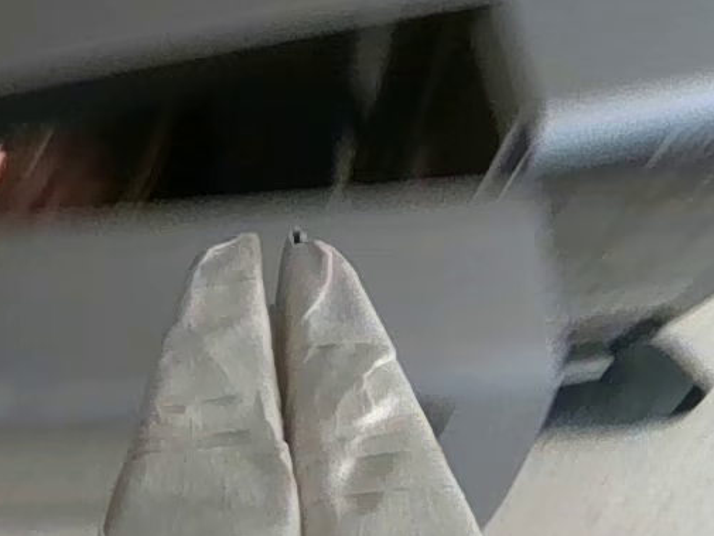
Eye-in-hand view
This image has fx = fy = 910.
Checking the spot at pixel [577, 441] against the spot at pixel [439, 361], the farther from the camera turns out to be the spot at pixel [577, 441].
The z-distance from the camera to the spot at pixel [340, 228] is fourteen centimetres.
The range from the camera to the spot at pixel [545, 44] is fifteen centimetres.
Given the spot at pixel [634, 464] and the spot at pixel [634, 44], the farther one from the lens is the spot at pixel [634, 464].
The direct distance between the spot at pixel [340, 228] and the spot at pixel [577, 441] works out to thirty-one centimetres.
